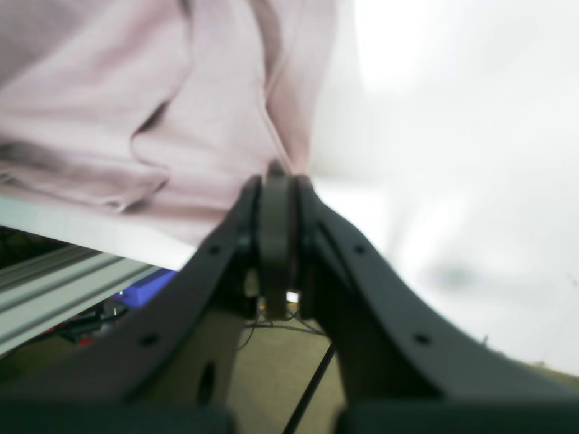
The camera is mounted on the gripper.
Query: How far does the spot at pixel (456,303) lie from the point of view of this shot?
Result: 17.7cm
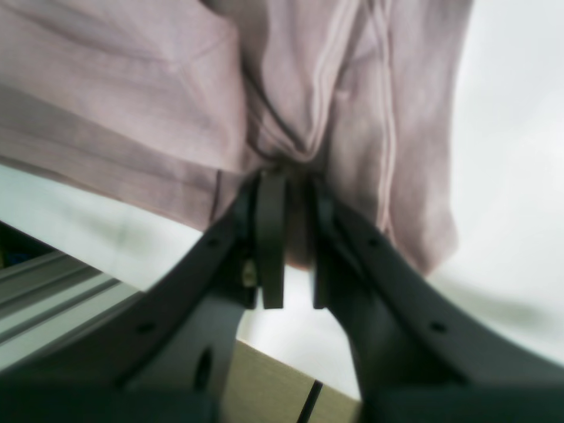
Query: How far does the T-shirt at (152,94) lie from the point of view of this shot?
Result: 13.4cm
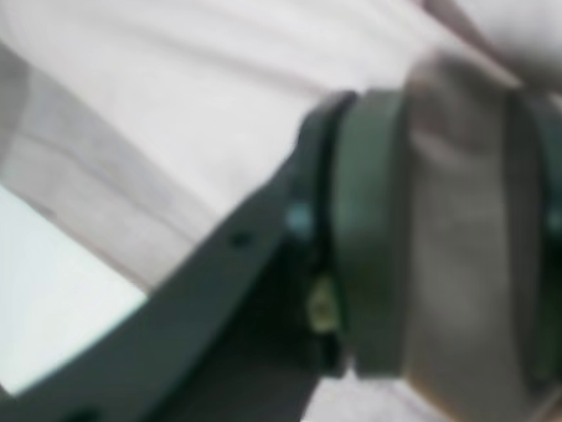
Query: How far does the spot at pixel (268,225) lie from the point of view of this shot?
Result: 8.9cm
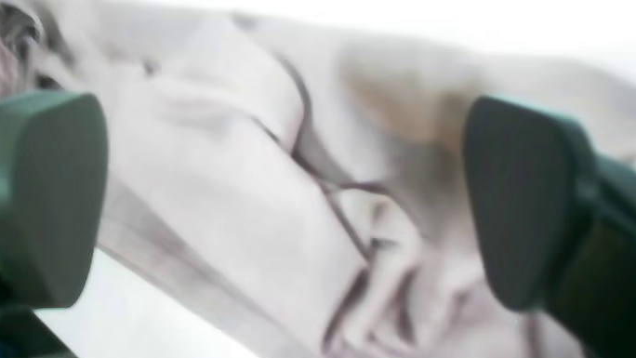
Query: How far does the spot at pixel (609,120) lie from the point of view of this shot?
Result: 19.4cm
